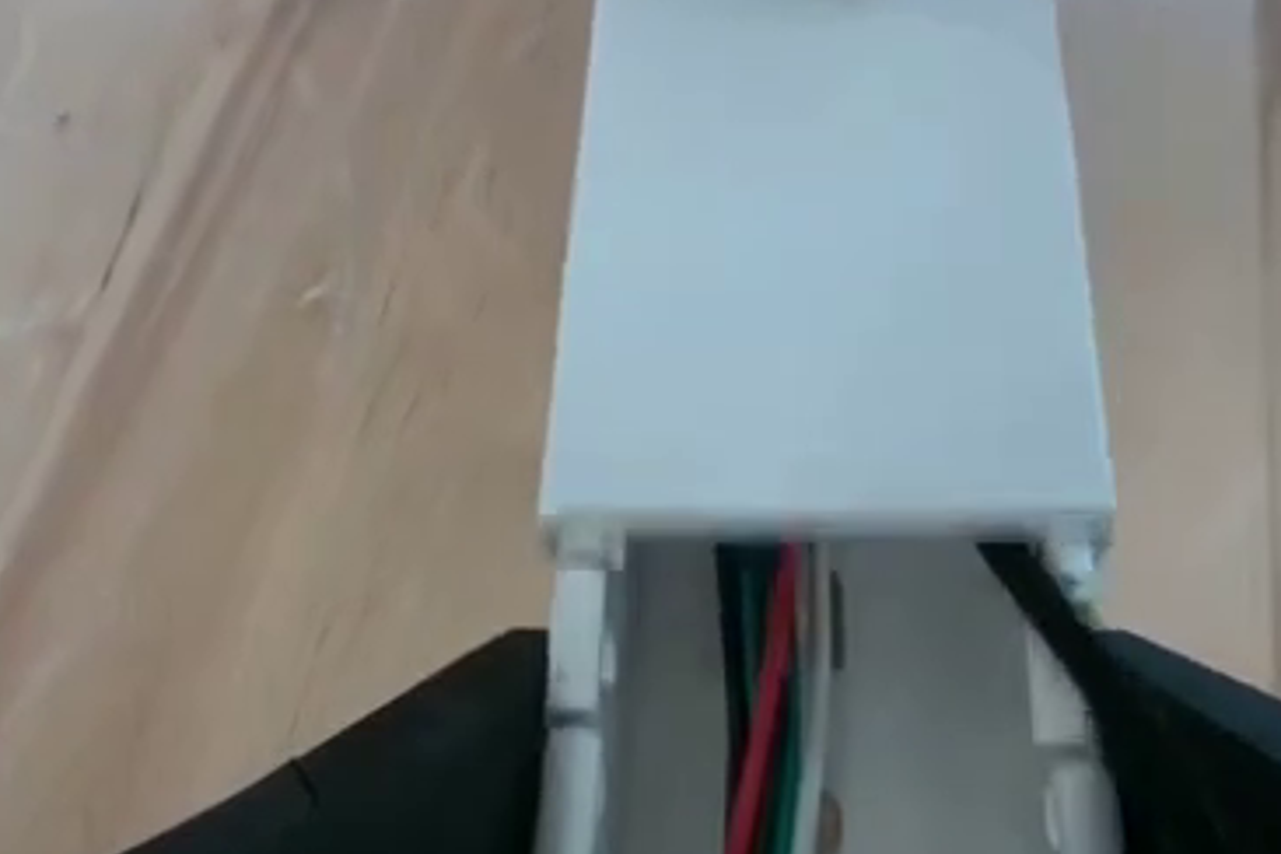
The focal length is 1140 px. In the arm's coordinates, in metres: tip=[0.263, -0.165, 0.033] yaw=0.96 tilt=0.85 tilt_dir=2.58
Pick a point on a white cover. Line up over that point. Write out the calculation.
White cover: pixel (824, 229)
Where the gripper would land: (783, 710)
Error right in the picture ≈ 0.006 m
Error up in the picture ≈ 0.036 m
Picture right, in the arm's axes = (cos(yaw), sin(yaw)) = (cos(0.96), sin(0.96)) = (0.574, 0.819)
Picture up, in the arm's axes = (-sin(yaw), cos(yaw)) = (-0.819, 0.574)
Move = error right × picture right + error up × picture up = 0.006 × (0.574, 0.819) + 0.036 × (-0.819, 0.574) = (-0.026, 0.026) m
Target = tip + move = (0.263, -0.165) + (-0.026, 0.026) = (0.237, -0.139) m
Length of the move = √((-0.026)² + 0.026²) = 0.037 m
Lined up before the move (within 0.02 m)? 0.037 ≥ 0.02, so no
